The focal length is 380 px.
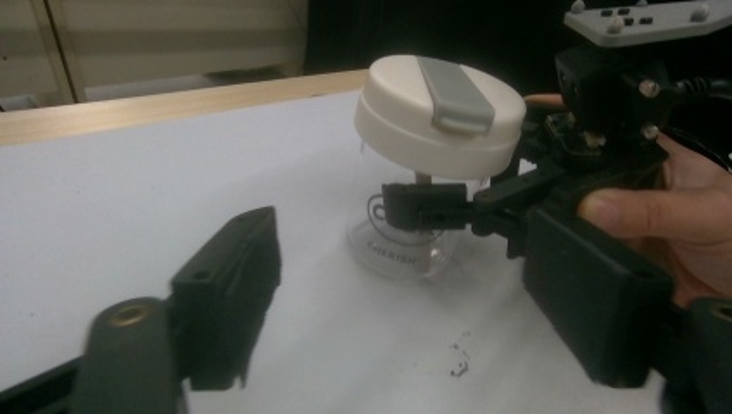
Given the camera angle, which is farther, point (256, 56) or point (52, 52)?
point (256, 56)

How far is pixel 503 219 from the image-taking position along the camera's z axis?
165mm

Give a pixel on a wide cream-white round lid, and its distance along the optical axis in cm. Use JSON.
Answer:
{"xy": [441, 111], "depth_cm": 15.1}

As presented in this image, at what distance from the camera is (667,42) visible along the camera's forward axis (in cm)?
14.7

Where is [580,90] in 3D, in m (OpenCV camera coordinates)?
(0.091, -0.049, 0.157)

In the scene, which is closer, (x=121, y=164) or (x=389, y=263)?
(x=389, y=263)

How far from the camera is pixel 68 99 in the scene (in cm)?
120.2

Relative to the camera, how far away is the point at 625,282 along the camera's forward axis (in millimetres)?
67

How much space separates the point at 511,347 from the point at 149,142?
295 millimetres

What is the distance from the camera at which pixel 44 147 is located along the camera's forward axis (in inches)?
10.37

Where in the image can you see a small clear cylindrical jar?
(406,247)

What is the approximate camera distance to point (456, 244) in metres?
0.26

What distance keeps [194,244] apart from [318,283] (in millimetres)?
78

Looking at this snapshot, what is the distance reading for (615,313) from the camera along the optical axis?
0.226 ft

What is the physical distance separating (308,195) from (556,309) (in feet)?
0.70

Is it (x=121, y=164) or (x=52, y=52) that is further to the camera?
(x=52, y=52)

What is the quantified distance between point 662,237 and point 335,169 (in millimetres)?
222

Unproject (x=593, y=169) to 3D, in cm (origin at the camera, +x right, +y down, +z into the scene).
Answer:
(9.9, -1.6, 16.3)

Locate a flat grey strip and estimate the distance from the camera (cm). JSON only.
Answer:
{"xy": [454, 92], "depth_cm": 16.3}

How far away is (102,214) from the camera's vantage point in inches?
8.88
